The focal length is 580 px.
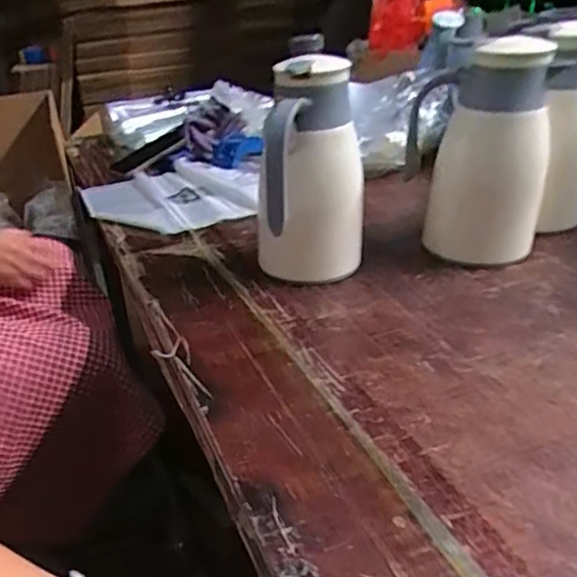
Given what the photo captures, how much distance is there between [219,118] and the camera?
1308mm

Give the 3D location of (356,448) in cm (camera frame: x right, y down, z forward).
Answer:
(5.9, 14.2, 51.0)

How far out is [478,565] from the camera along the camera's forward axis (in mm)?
412

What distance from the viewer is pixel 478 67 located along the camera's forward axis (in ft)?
2.630

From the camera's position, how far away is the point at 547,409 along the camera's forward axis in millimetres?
562

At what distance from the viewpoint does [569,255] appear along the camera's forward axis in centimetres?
83.2

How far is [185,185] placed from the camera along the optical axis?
1.087 m

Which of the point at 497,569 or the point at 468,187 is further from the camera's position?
the point at 468,187

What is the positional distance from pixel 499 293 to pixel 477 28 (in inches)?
26.89

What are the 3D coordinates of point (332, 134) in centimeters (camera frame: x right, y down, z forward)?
(4.8, -17.6, 71.5)

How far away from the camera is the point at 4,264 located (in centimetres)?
83.7

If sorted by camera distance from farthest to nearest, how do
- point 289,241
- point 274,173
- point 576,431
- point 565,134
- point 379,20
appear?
1. point 379,20
2. point 565,134
3. point 289,241
4. point 274,173
5. point 576,431

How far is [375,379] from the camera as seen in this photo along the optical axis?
0.596m

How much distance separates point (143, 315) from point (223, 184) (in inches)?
14.65

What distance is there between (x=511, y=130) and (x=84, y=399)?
651 mm

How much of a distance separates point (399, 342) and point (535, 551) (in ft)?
0.907

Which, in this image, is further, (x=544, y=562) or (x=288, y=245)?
(x=288, y=245)

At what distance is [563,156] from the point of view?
2.794 ft

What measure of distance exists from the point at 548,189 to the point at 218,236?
0.465 m

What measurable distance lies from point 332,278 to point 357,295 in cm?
4.8

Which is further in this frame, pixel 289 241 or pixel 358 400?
pixel 289 241

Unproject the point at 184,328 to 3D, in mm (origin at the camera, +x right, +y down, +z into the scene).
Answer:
(-127, 49, 691)

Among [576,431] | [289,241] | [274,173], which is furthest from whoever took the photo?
[289,241]
